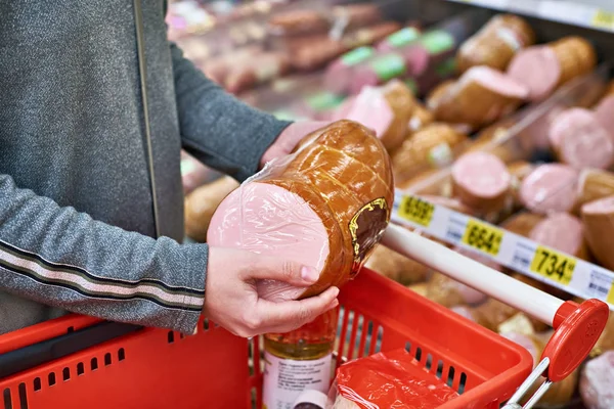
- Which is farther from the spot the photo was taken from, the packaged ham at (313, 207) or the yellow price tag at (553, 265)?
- The yellow price tag.
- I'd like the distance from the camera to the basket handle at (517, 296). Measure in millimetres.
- 1147mm.
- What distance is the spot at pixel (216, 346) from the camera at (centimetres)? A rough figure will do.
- 127cm.
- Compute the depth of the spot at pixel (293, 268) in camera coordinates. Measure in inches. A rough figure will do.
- 42in.
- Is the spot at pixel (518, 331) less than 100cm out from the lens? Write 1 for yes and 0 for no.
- 0
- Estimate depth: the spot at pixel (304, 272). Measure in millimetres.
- 1071mm.
